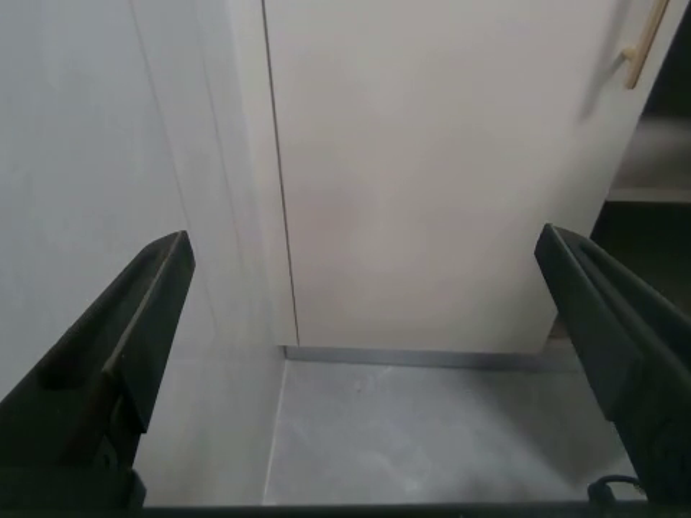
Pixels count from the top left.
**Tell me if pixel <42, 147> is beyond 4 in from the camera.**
yes

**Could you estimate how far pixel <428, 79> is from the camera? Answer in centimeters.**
roughly 54.8 cm

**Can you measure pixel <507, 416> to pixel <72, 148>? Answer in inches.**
roughly 31.9 in

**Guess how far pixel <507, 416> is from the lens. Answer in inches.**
roughly 32.9 in

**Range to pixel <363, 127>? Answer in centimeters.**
roughly 58.7 cm

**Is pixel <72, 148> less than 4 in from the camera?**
no

